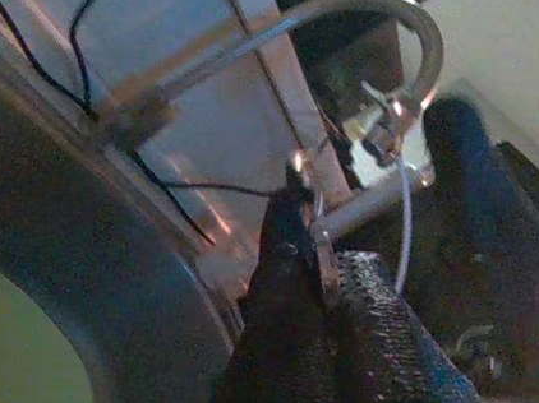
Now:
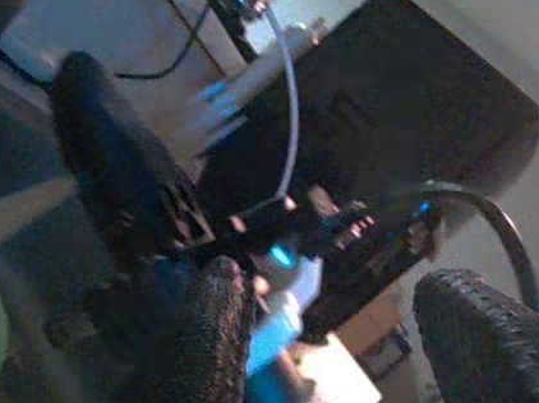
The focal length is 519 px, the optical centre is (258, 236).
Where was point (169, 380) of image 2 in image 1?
on the gripper
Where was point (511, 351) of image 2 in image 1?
on the gripper
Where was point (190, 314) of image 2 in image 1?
on the gripper
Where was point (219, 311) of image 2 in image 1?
on the gripper
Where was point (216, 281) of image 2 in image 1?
on the gripper
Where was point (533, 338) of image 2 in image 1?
on the gripper
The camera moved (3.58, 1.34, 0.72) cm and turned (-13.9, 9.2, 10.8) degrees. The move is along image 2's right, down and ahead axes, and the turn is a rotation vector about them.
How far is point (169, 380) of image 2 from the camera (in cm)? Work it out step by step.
Match in image 1: it moves with the camera, so can't triangulate
Depth ~ 6.8 cm
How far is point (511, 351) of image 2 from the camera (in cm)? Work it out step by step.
Match in image 1: it moves with the camera, so can't triangulate
Depth ~ 7.1 cm
